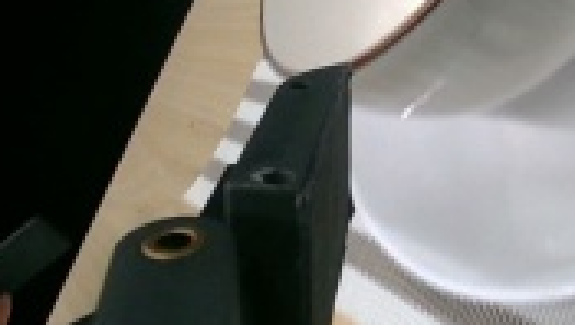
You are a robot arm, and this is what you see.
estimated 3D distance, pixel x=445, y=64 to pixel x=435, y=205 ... 7 cm
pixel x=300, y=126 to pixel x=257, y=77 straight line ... 30 cm
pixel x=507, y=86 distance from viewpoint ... 15 cm
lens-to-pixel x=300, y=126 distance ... 8 cm
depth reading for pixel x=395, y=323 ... 22 cm
